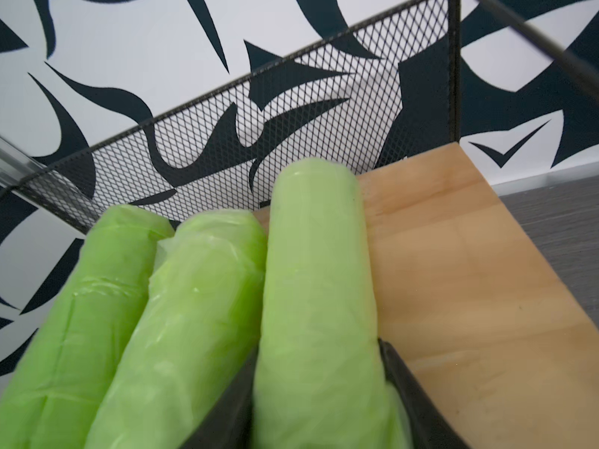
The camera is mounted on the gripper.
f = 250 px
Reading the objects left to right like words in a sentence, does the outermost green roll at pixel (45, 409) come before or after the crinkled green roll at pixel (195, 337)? Before
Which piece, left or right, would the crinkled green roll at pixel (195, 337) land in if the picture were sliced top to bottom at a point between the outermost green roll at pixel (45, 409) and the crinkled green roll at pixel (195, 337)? Right
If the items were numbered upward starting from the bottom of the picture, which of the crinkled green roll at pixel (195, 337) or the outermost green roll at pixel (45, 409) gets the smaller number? The outermost green roll
